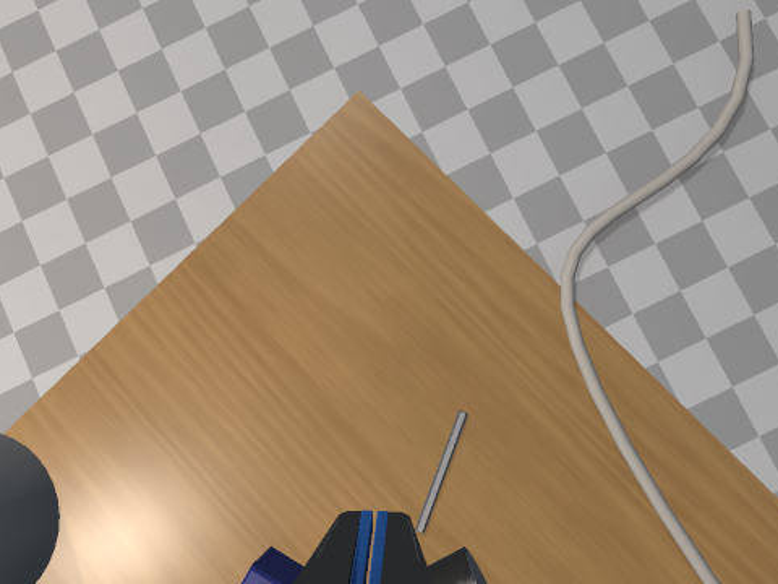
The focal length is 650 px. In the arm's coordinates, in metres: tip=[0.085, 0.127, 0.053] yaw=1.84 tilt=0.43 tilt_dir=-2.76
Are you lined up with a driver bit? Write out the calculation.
Driver bit: pixel (441, 472)
Where the gripper would land: (414, 444)
Gap right in the image ~ 0.012 m
Gap up in the image ~ -0.010 m
Image right, in the arm's axes = (cos(yaw), sin(yaw)) = (cos(1.84), sin(1.84)) = (-0.266, 0.964)
Image up, in the arm's axes = (-sin(yaw), cos(yaw)) = (-0.964, -0.266)
Move = gap right * image right + gap up * image up = 0.012 * (-0.266, 0.964) + (-0.010) * (-0.964, -0.266) = (0.006, 0.014) m
Target = tip + move = (0.085, 0.127) + (0.006, 0.014) = (0.091, 0.141) m
Length of the move = sqrt(0.006**2 + 0.014**2) = 0.015 m
Lined up (within 0.02 m)? 0.015 < 0.02, so yes
